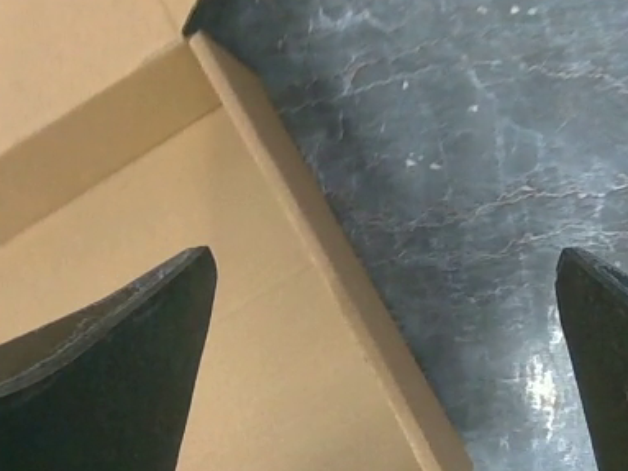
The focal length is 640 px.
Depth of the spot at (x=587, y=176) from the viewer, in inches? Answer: about 9.7 inches
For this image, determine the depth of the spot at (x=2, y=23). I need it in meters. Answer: about 0.238 meters
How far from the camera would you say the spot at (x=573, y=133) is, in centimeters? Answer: about 24.8 centimeters
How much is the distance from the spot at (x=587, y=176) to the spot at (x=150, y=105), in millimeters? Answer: about 176 millimeters
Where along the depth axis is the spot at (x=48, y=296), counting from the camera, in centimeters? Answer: about 30.1 centimeters
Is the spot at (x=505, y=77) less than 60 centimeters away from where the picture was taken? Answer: yes
